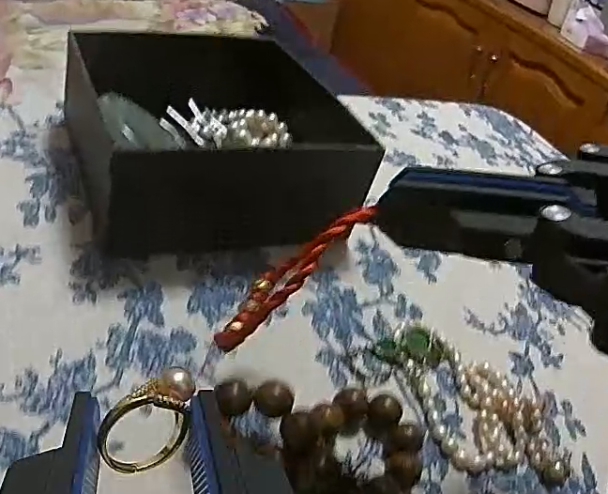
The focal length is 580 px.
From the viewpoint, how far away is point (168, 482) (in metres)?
0.17

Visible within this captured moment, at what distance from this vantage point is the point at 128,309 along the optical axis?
0.22 m

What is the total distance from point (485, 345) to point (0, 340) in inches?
8.60

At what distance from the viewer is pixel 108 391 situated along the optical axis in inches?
7.45

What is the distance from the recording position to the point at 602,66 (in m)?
1.33

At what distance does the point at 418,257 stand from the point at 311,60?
1.08 m

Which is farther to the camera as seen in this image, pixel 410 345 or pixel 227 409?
pixel 410 345

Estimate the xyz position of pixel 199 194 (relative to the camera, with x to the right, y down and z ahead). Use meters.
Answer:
(-0.043, -0.021, 0.234)

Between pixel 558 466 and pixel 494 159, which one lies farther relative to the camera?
pixel 494 159

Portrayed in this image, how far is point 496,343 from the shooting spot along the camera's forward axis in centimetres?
27.7

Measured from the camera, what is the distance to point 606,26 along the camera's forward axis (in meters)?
1.50

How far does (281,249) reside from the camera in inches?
10.98

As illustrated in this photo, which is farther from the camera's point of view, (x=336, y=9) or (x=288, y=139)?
(x=336, y=9)

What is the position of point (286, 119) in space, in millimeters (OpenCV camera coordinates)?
(-9, -75, 339)

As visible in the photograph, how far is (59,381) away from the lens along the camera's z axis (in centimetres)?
18.4

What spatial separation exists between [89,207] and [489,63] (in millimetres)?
1506

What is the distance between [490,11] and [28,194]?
155.5cm

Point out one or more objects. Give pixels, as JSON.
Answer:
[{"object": "red braided cord bracelet", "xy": [279, 280]}]
